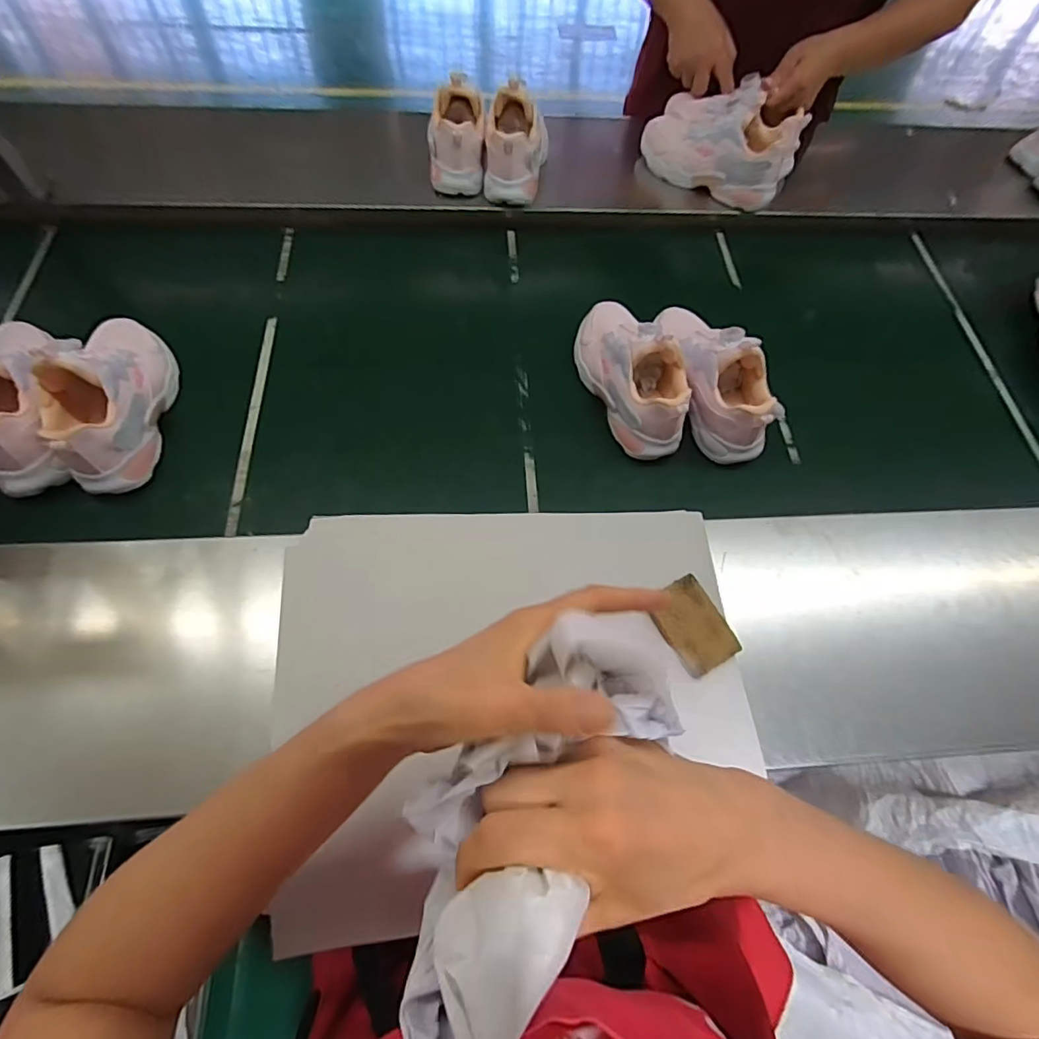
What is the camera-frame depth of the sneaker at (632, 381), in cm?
60.0
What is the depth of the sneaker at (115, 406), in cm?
55.9
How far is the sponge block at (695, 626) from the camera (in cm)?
43.1
